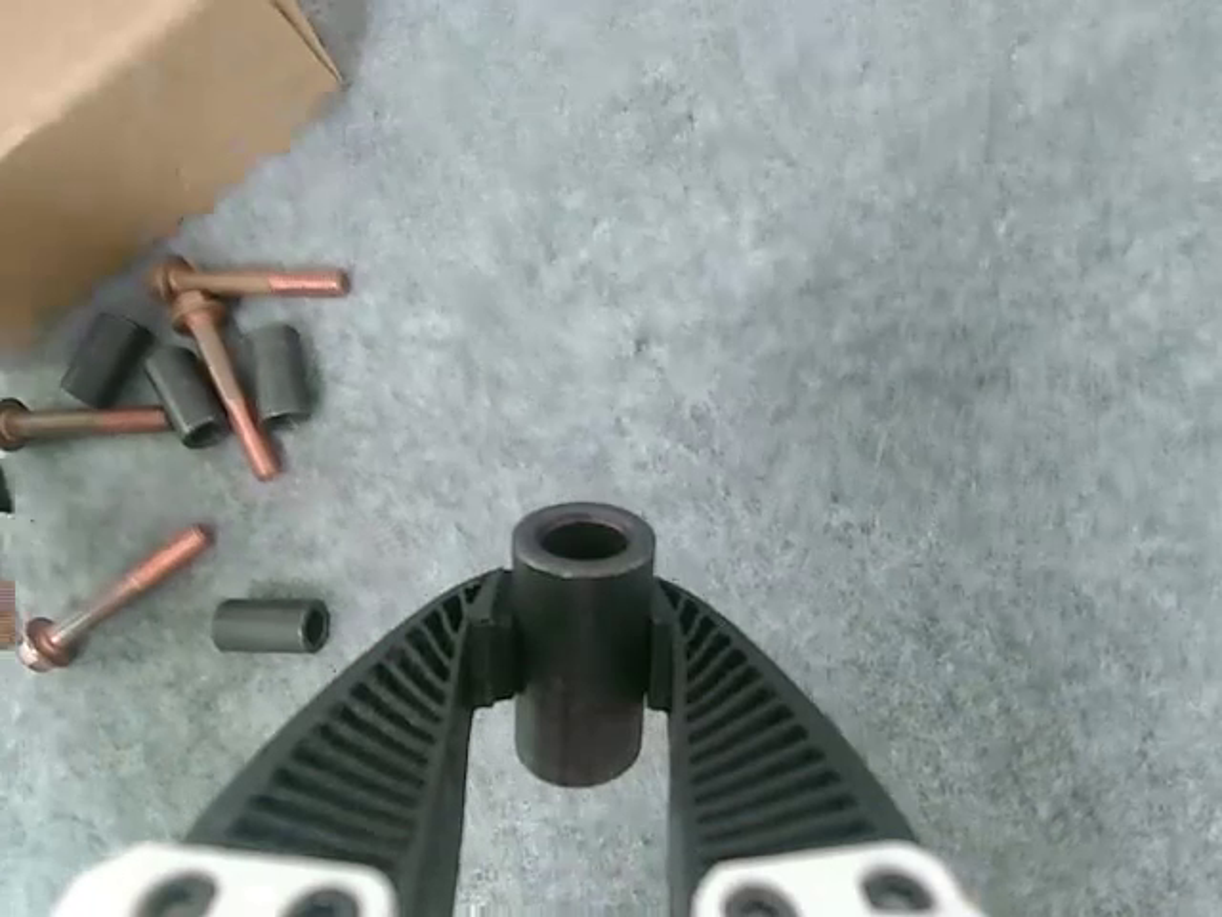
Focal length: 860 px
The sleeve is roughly 2.0 centimetres across.
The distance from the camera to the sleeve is 12.2 centimetres.
